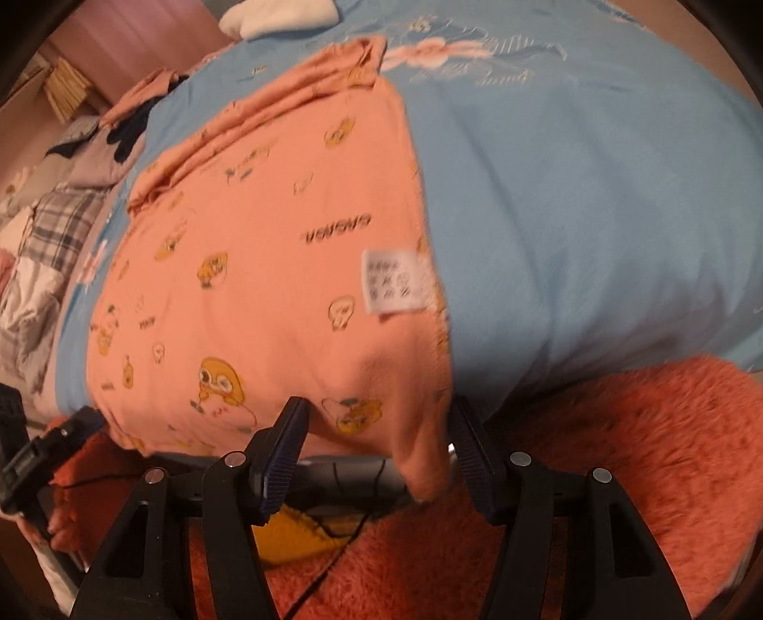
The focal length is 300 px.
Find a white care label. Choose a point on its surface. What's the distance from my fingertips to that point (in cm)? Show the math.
Where the fingertips would meet: at (383, 409), depth ≈ 12.9 cm
White care label: at (393, 282), depth ≈ 9.3 cm
Ahead = object depth − fingertip depth = 9.3 − 12.9 = -3.6 cm
Right of the fingertips ≈ 0.3 cm
Down from the fingertips ≈ -5.1 cm
Total distance = √(ahead² + right² + down²) = √((-3.6)² + 0.3² + (-5.1)²) = 6.2 cm
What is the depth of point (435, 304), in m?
0.095
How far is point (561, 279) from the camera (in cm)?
8.7
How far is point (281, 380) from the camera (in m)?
0.111
